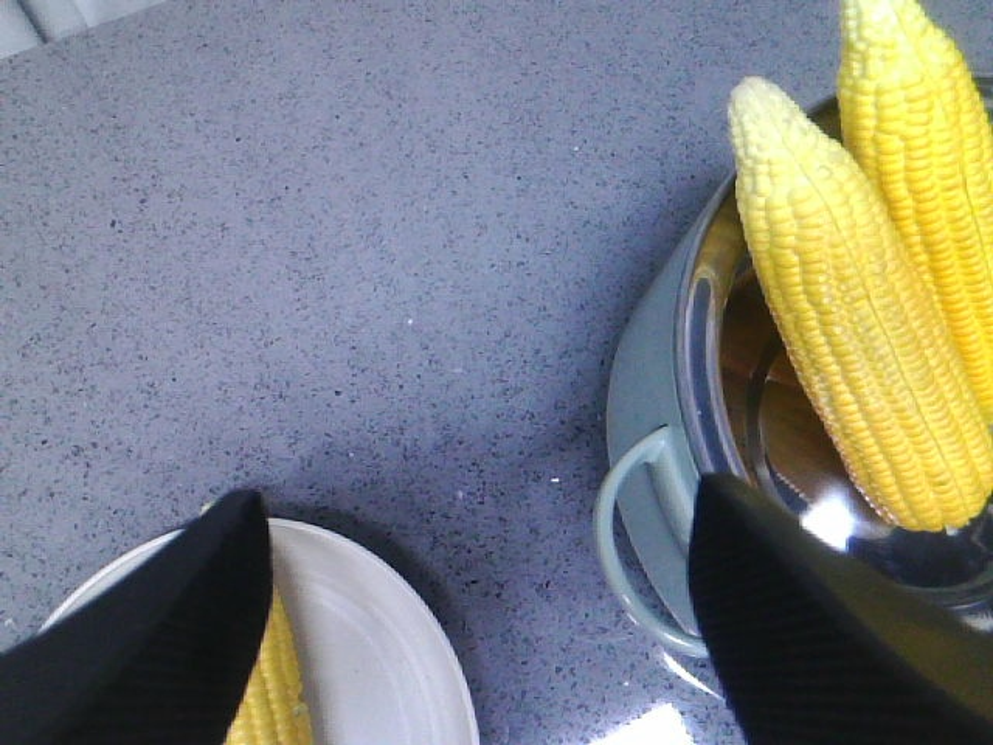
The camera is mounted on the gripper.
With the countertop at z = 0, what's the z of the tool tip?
251 millimeters.

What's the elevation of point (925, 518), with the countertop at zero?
82 millimeters.

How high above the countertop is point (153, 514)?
0 millimeters.

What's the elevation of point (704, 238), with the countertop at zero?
137 millimeters.

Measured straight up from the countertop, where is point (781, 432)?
39 millimeters.

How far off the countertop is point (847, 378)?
121 millimeters.

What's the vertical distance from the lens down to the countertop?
374 millimeters.

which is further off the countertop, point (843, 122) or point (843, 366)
Point (843, 122).

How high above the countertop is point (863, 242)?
156 millimeters.

